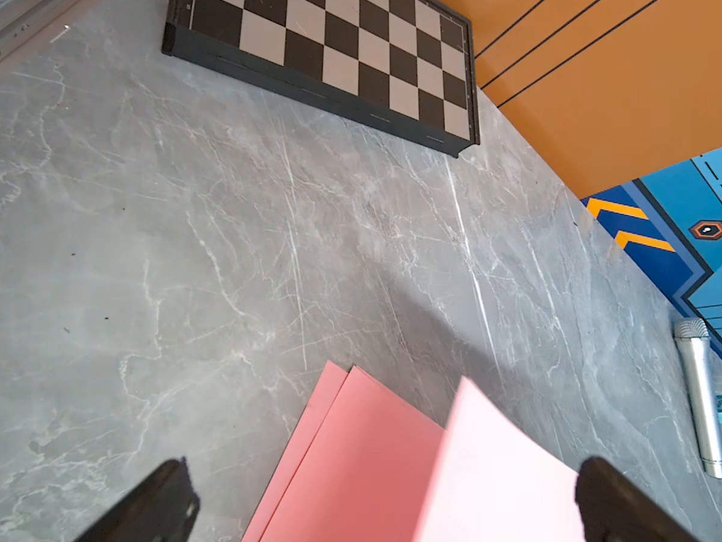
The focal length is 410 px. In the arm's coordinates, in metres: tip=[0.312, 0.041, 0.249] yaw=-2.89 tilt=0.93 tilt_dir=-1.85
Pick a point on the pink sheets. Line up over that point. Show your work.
Pink sheets: at (340, 491)
Where the gripper would land: (198, 418)
Offset right in the picture ≈ 0.111 m
Offset up in the picture ≈ -0.057 m
Picture right, in the arm's axes = (cos(yaw), sin(yaw)) = (cos(-2.89), sin(-2.89)) = (-0.969, -0.249)
Picture up, in the arm's axes = (-sin(yaw), cos(yaw)) = (0.249, -0.969)
Move = offset right × picture right + offset up × picture up = 0.111 × (-0.969, -0.249) + (-0.057) × (0.249, -0.969) = (-0.122, 0.028) m
Target = tip + move = (0.312, 0.041) + (-0.122, 0.028) = (0.190, 0.069) m
Distance to move = √((-0.122)² + 0.028²) = 0.125 m
Lined up already (within 0.02 m)? 0.125 ≥ 0.02, so no
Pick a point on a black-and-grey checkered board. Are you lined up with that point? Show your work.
Black-and-grey checkered board: at (321, 22)
Where the gripper would land: (198, 418)
Offset right in the picture ≈ 0.057 m
Offset up in the picture ≈ 0.314 m
Picture right, in the arm's axes = (cos(yaw), sin(yaw)) = (cos(-2.89), sin(-2.89)) = (-0.969, -0.249)
Picture up, in the arm's axes = (-sin(yaw), cos(yaw)) = (0.249, -0.969)
Move = offset right × picture right + offset up × picture up = 0.057 × (-0.969, -0.249) + 0.314 × (0.249, -0.969) = (0.023, -0.318) m
Target = tip + move = (0.312, 0.041) + (0.023, -0.318) = (0.335, -0.277) m
Distance to move = √(0.023² + (-0.318)²) = 0.319 m
Lined up (within 0.02 m)? 0.319 ≥ 0.02, so no
